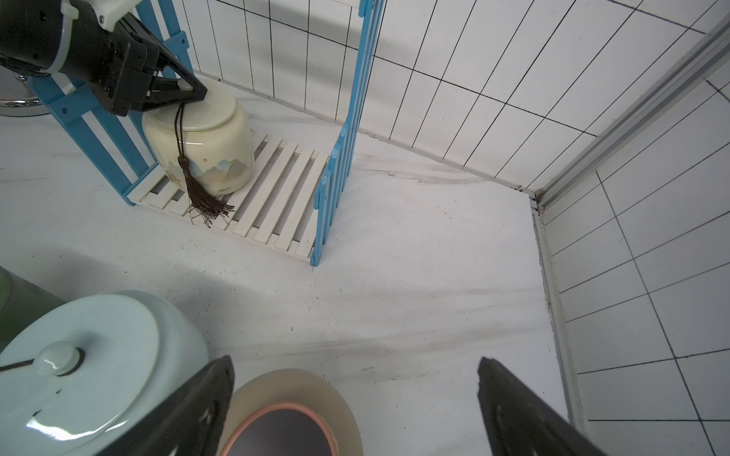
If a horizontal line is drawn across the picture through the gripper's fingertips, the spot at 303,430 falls below it.
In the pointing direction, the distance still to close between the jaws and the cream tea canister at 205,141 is 25.1 cm.
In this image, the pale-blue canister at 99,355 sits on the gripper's left.
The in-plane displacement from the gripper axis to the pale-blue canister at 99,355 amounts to 18.1 cm to the left and 6.6 cm down.
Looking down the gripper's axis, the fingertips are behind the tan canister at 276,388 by 5.5 cm.
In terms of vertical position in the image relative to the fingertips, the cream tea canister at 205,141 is further up.
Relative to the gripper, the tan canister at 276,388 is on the left.
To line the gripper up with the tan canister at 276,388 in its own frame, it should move 5.9 cm to the left and 9.3 cm down.
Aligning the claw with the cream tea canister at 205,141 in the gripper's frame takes 18.1 cm to the left and 3.9 cm up.
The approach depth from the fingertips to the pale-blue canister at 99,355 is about 5.9 cm.
